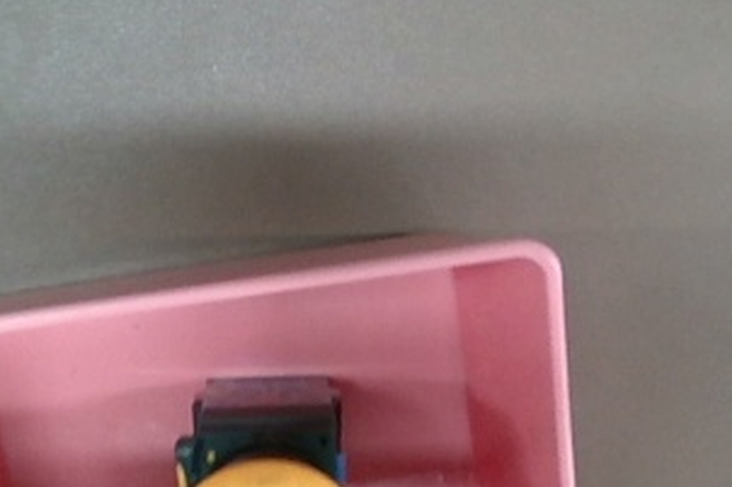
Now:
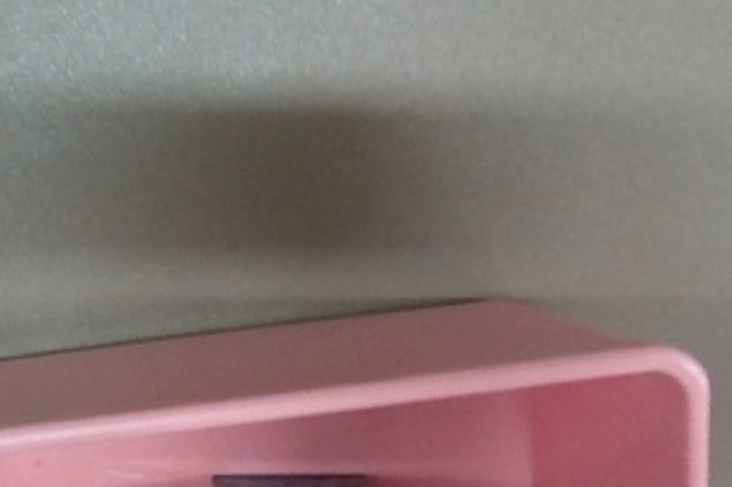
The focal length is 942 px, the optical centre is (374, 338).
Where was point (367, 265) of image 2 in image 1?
[327, 208]
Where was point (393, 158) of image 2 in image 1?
[345, 124]
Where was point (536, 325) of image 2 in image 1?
[452, 244]
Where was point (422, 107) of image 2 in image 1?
[366, 84]
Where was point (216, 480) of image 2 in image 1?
[210, 382]
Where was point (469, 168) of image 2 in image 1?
[404, 130]
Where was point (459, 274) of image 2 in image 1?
[400, 214]
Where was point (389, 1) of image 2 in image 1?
[337, 2]
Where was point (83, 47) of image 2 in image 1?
[103, 43]
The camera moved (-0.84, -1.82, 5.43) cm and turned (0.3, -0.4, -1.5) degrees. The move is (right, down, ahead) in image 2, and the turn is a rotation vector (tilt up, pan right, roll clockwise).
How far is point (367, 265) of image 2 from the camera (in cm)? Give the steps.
Same point in image 1: (327, 208)
Lens distortion: small
With the camera's turn undone = (327, 208) rotated by (-0.3, 0.4, 1.5) degrees = (337, 212)
Parallax in y = 212 - 265 = -53 px
Pixels from centre = 212 - 338 = -126 px
Depth = (focal length * move down - pixels from centre * move ahead) / parallax = (942 * (-1.82) - (-126) * 5.43) / (-53) = (-1714.44 - (-684.18)) / (-53) = -1030.26 / (-53) = 19.4 cm
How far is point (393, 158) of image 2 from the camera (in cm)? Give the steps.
Same point in image 1: (345, 124)
Lens distortion: small
With the camera's turn undone = (345, 124) rotated by (-0.3, 0.4, 1.5) degrees = (357, 129)
Parallax in x = 357 - 393 = -36 px
Pixels from centre = 357 - 374 = -17 px
Depth = (focal length * move right - pixels from centre * move ahead) / parallax = (942 * (-0.84) - (-17) * 5.43) / (-36) = (-791.28 - (-92.31)) / (-36) = -698.97 / (-36) = 19.4 cm
